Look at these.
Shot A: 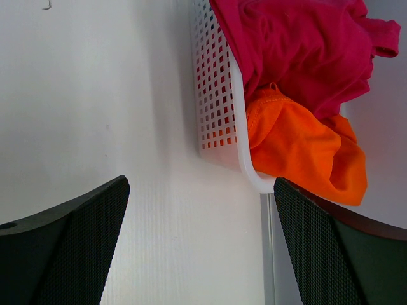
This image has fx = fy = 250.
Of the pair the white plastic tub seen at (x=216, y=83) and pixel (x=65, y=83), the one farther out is the white plastic tub seen at (x=216, y=83).
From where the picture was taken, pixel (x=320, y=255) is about 9 centimeters away.
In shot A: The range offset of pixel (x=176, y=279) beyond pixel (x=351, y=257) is 21 centimeters.
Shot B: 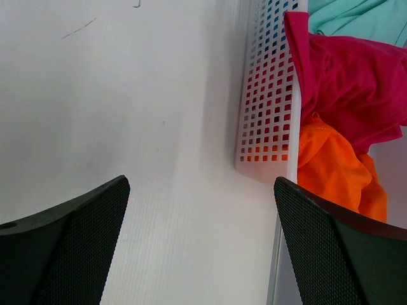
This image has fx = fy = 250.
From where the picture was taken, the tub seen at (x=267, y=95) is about 29 centimeters away.
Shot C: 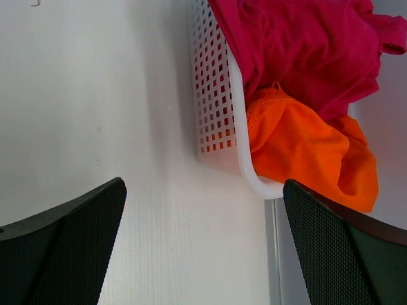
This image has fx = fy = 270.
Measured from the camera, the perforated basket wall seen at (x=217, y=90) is 26 centimeters away.
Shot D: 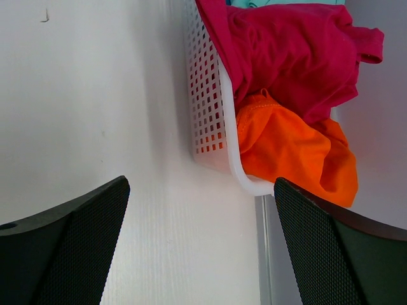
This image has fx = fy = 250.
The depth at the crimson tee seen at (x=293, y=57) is 25 centimeters.
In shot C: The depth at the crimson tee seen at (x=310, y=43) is 24 centimeters.
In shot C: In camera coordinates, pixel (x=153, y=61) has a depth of 30 centimeters.
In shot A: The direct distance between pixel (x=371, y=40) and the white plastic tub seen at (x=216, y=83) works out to 16 centimeters.
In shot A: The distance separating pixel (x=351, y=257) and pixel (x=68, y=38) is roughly 27 centimeters.
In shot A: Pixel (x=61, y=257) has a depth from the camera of 8 centimeters.
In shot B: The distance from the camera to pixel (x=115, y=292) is 23 centimeters.
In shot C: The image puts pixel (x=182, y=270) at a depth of 29 centimeters.
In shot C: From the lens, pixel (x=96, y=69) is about 26 centimeters away.
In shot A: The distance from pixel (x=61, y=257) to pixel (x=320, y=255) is 9 centimeters.
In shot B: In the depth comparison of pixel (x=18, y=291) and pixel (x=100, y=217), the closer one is pixel (x=18, y=291).
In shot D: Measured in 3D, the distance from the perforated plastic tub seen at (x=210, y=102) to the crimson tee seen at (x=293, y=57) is 10 centimeters.
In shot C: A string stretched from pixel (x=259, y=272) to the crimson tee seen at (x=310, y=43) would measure 30 centimeters.
